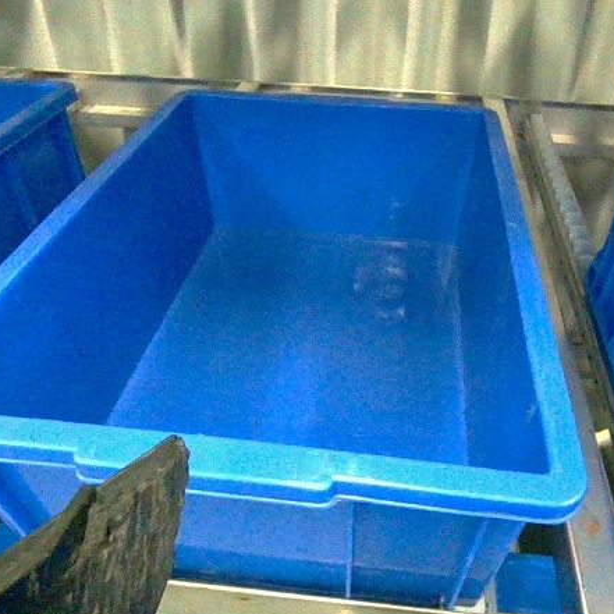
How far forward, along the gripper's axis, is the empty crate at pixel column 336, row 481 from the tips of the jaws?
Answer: 104 mm
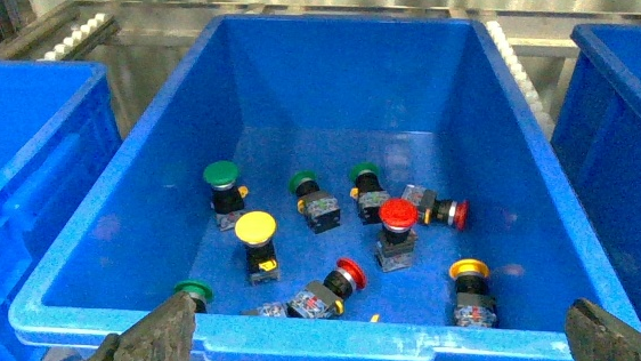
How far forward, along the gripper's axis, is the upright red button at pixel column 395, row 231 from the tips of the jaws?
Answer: 320 mm
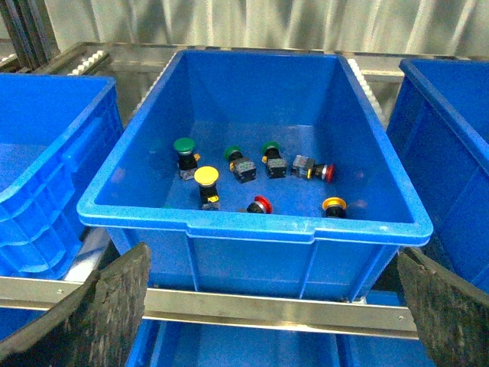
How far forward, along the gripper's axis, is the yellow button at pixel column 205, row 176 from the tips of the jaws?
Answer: 378 mm
